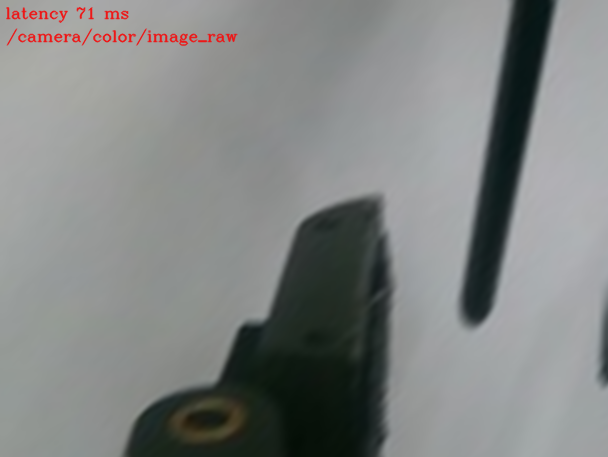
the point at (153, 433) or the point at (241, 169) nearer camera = the point at (153, 433)
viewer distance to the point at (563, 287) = 7.4 inches
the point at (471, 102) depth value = 8.3 inches
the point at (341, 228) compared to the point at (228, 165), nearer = the point at (341, 228)
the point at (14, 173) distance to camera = 8.2 inches
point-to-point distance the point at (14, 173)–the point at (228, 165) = 1.8 inches
